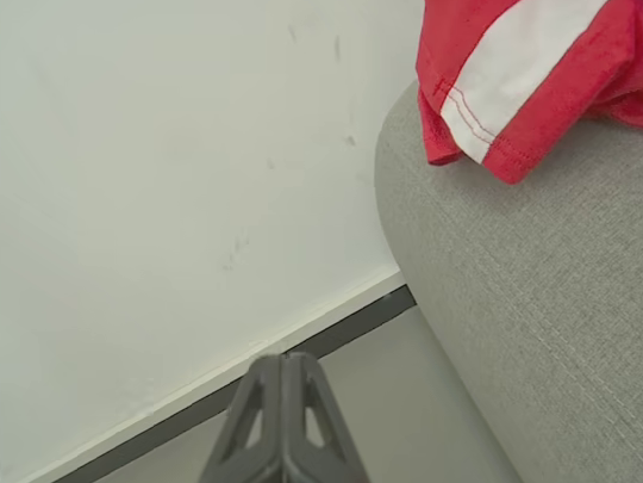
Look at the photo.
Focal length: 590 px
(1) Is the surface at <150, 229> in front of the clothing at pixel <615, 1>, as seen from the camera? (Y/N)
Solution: N
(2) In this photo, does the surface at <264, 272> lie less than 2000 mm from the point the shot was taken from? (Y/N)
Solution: Y
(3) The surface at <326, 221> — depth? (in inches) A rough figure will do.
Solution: Along the camera's viewing axis, the surface at <326, 221> is 29 in out.
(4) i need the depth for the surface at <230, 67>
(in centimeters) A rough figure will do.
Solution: From where the picture was taken, the surface at <230, 67> is about 63 cm away.
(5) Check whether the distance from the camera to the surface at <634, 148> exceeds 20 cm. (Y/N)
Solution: Y
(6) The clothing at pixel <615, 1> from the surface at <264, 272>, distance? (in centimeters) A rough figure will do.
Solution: The 3D distance between the clothing at pixel <615, 1> and the surface at <264, 272> comes to 54 cm.
